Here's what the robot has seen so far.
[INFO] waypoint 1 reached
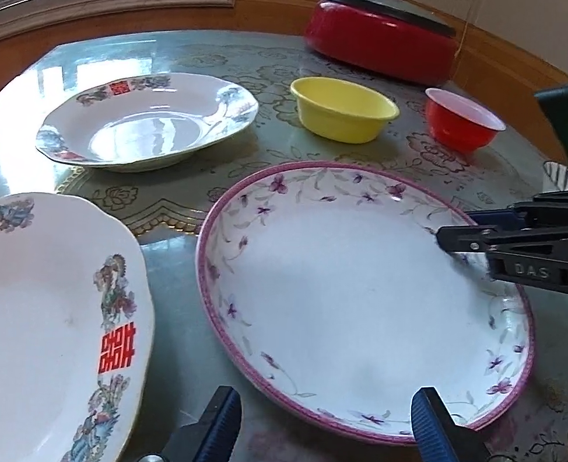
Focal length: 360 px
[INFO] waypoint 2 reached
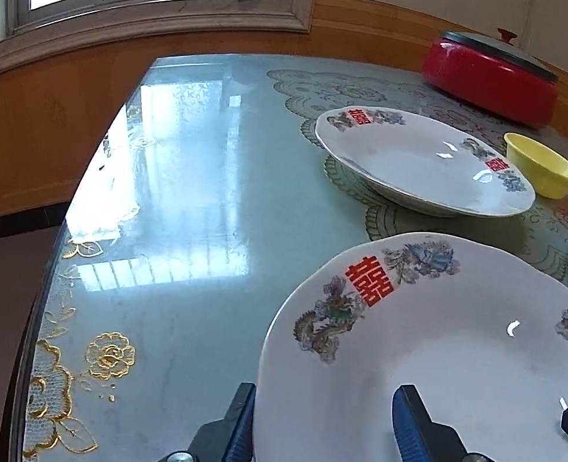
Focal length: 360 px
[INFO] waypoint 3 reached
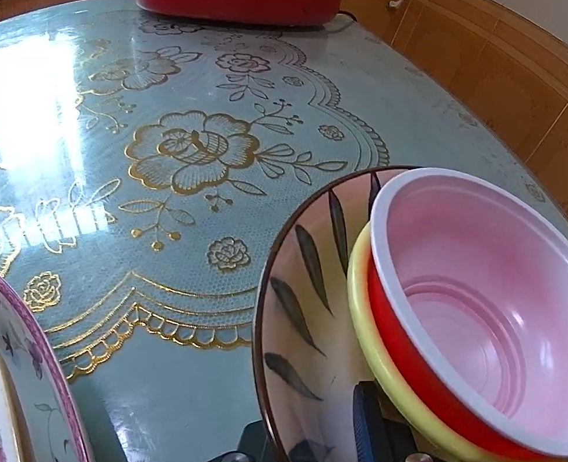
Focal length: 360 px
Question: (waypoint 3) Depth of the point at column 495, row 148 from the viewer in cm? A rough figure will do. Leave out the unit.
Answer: 35

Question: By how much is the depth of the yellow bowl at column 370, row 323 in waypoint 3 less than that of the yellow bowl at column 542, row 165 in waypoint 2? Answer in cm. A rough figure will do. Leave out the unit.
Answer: 23

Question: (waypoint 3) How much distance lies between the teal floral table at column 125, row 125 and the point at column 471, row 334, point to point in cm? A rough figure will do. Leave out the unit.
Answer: 25

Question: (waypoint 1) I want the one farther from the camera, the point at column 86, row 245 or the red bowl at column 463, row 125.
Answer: red bowl at column 463, row 125

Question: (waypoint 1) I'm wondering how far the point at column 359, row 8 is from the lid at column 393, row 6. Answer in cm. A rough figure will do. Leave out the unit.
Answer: 6

